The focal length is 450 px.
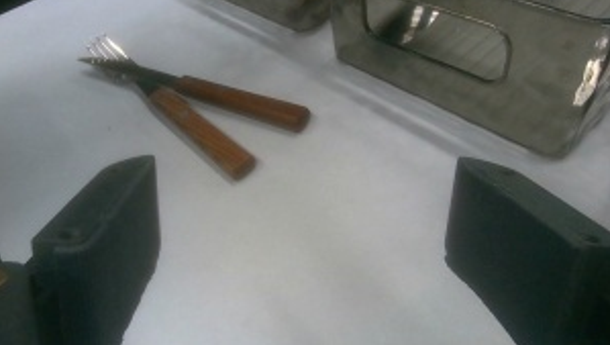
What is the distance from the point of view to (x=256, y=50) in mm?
323

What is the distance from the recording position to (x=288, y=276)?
202mm

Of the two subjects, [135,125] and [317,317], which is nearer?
[317,317]

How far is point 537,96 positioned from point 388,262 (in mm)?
98

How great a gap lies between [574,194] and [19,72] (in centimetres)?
40.3

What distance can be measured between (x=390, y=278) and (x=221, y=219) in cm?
8.8

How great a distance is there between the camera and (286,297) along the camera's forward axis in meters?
0.20

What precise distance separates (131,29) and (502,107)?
0.30m

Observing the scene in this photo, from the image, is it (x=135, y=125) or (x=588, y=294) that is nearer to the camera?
(x=588, y=294)

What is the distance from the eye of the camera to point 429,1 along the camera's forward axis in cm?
21.2

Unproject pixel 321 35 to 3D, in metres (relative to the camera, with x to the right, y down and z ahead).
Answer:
(0.011, -0.099, 0.321)

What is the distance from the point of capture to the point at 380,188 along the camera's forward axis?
22.7cm

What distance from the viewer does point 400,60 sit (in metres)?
0.25

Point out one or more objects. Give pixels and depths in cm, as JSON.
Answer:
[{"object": "fork", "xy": [137, 70], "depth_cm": 31.2}]

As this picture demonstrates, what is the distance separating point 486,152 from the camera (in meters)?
0.23

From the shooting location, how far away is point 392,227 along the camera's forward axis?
8.34 inches

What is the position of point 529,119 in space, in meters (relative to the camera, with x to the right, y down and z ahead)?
(0.103, -0.025, 0.214)

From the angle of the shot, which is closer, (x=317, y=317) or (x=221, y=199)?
(x=317, y=317)
